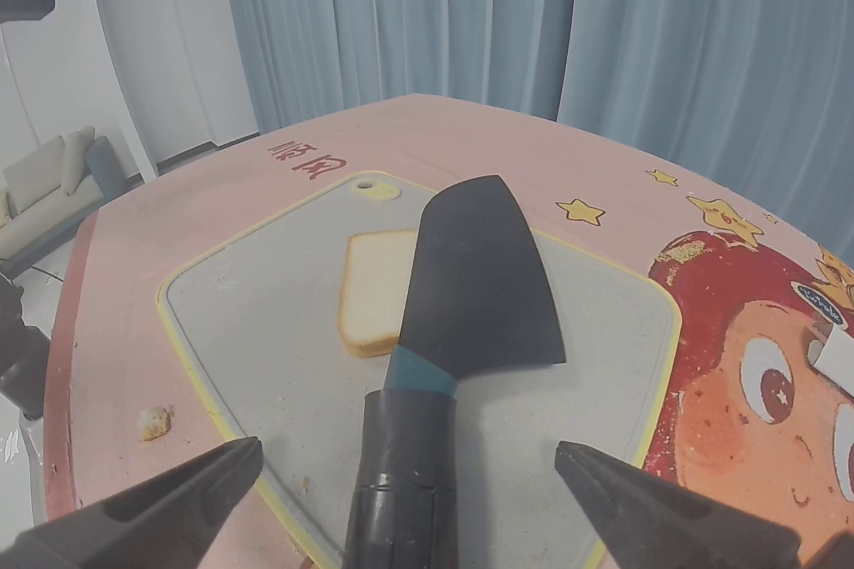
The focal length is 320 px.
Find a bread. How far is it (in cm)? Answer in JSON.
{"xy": [377, 275], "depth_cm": 15.6}
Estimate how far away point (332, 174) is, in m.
0.280
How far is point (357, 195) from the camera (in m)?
0.239
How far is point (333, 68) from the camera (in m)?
1.437
